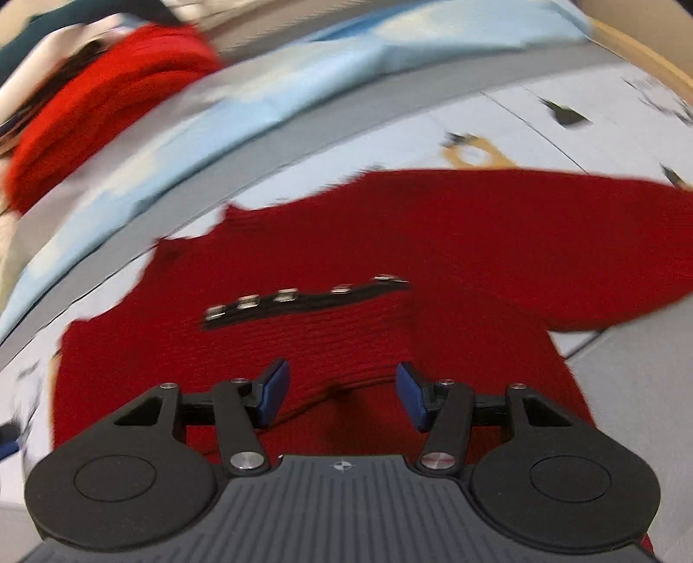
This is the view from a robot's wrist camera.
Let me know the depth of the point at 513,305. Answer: 8.0in
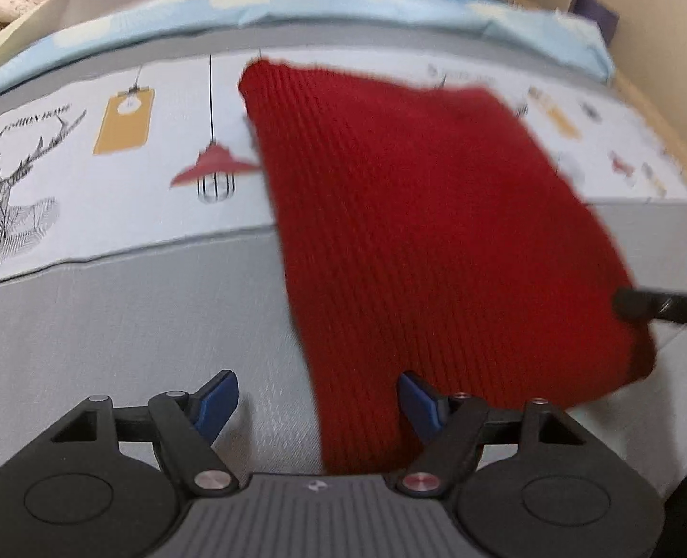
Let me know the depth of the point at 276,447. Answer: 7.6in
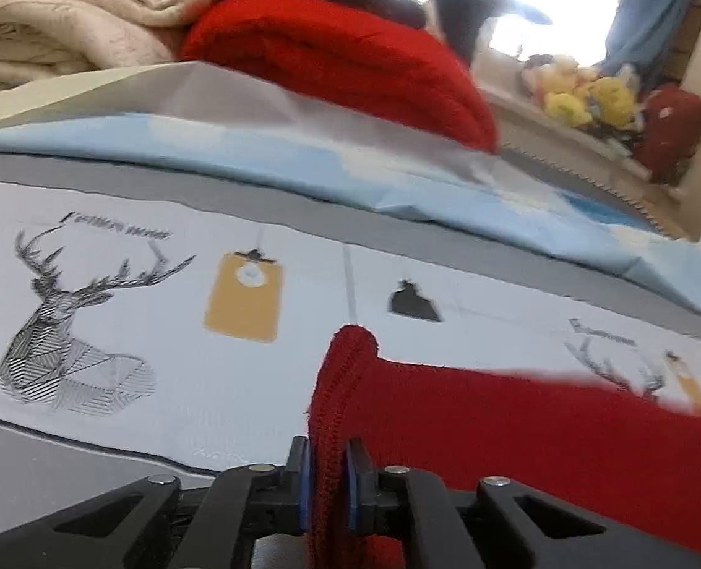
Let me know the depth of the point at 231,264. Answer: 17.4in
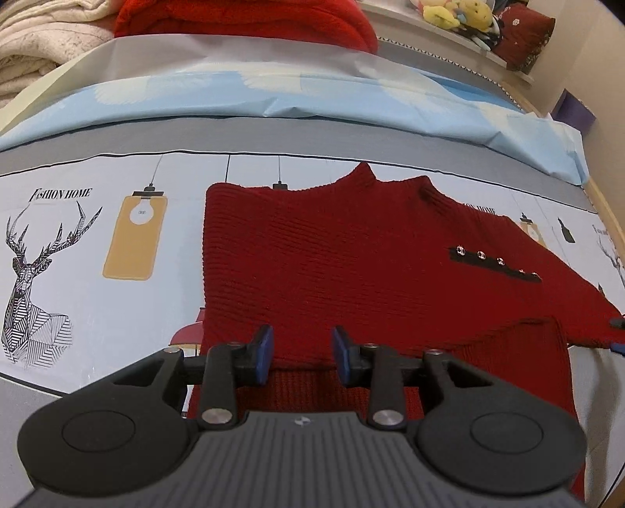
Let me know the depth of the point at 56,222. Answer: 10.7in
